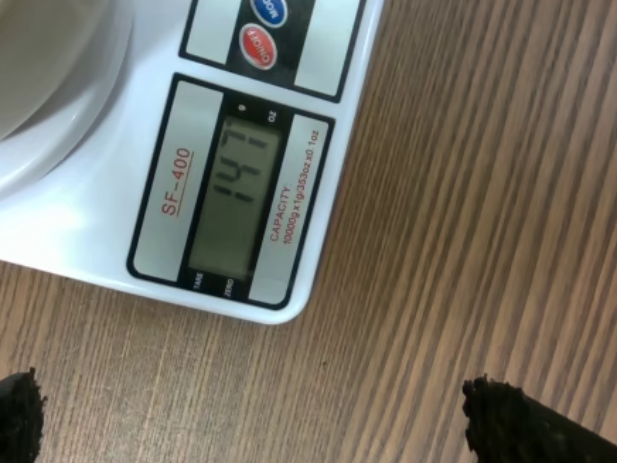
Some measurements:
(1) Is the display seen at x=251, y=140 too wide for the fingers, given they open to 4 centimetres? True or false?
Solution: False
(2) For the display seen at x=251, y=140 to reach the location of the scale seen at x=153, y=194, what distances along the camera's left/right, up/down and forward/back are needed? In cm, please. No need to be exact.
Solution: Left 3 centimetres / down 2 centimetres / back 0 centimetres
